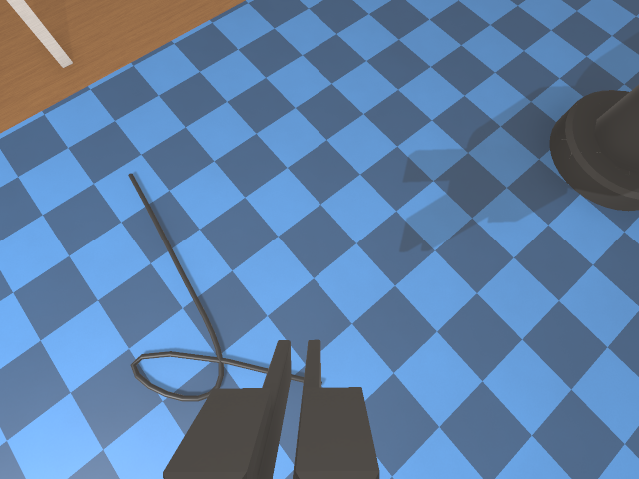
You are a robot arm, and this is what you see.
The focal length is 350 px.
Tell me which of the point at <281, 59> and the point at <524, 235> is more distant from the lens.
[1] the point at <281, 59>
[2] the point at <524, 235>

1

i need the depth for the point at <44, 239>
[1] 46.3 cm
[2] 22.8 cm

2

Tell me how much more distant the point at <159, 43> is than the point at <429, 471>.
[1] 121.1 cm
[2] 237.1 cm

1

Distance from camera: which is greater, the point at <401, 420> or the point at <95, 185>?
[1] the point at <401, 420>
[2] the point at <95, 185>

2

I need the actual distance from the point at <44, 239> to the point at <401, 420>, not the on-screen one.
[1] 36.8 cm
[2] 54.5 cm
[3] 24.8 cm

3

